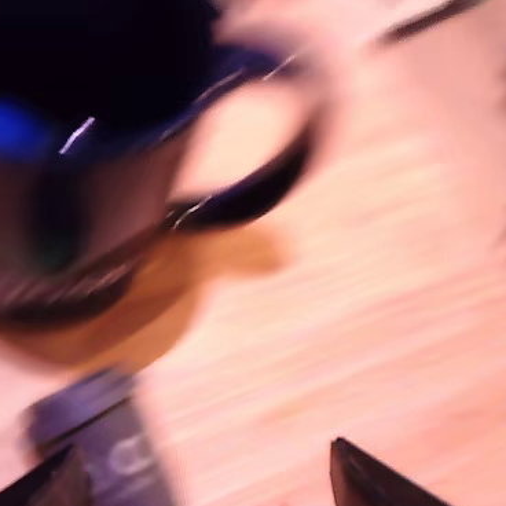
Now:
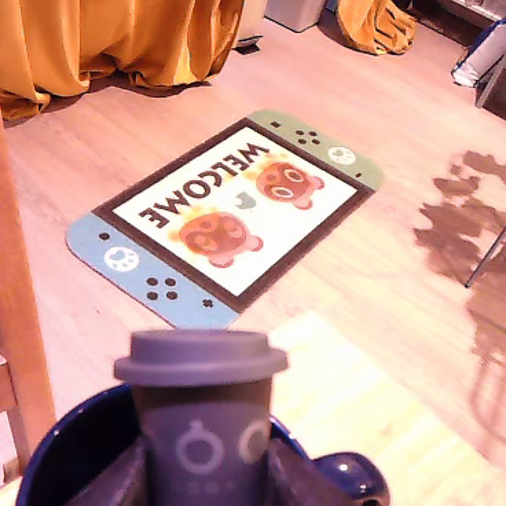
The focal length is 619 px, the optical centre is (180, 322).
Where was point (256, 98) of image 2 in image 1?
out of view
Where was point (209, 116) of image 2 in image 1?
out of view
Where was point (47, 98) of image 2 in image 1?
out of view
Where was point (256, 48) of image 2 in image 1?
out of view
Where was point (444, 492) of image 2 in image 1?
[416, 223]
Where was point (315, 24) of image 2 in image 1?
out of view
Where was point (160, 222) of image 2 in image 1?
out of view
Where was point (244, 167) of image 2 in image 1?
out of view
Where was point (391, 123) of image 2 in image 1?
out of view
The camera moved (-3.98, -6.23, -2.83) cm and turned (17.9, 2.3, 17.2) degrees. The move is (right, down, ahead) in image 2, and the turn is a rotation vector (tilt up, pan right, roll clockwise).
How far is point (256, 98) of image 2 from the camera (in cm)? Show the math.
Match in image 1: out of view, so can't triangulate
Estimated depth ~ 180.9 cm
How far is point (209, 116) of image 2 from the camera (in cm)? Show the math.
Match in image 1: out of view, so can't triangulate
Estimated depth ~ 171.2 cm
